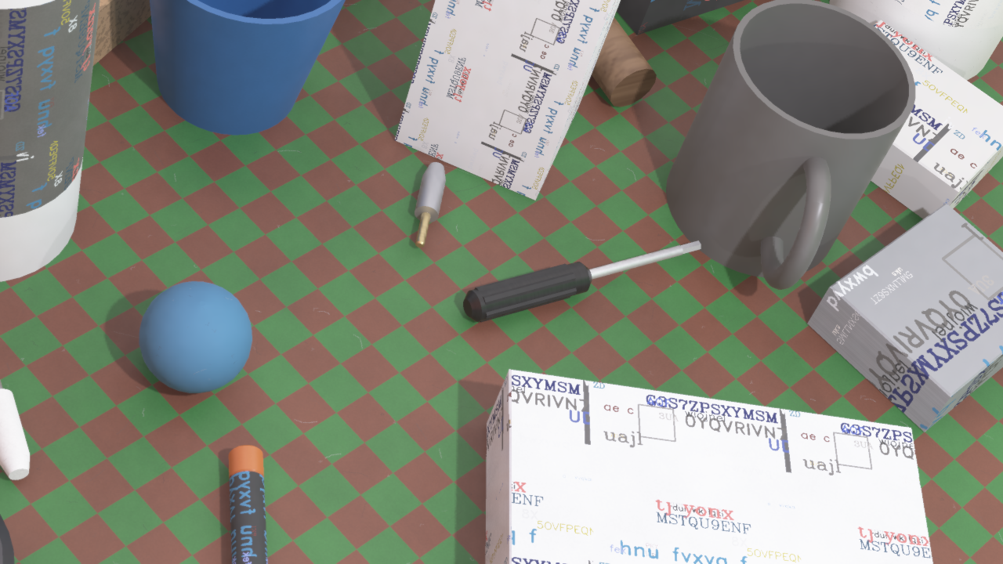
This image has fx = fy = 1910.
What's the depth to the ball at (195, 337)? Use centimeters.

71.0cm.

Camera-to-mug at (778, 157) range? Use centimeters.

79.5cm.

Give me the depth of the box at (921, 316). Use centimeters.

82.0cm.

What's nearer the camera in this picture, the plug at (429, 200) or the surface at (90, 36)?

The surface at (90, 36).

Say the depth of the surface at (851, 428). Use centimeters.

75.8cm.

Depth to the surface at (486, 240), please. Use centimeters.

82.5cm.

